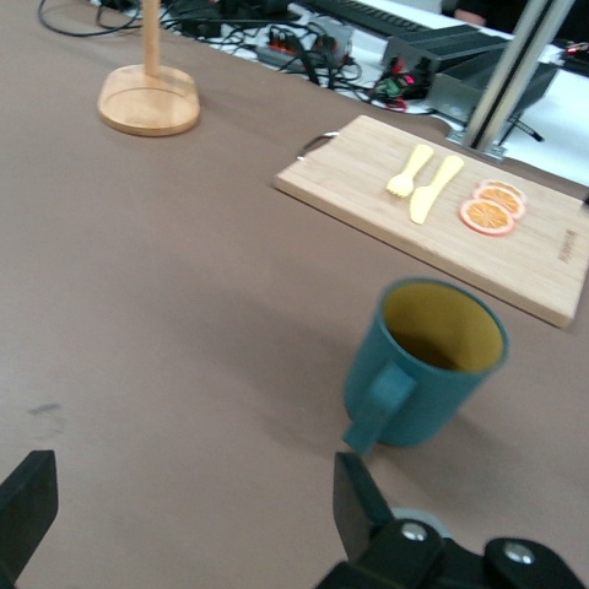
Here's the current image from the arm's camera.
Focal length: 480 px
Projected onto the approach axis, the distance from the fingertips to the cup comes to 18.7 cm.
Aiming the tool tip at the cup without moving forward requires 16.5 cm to the right and 1.4 cm up.
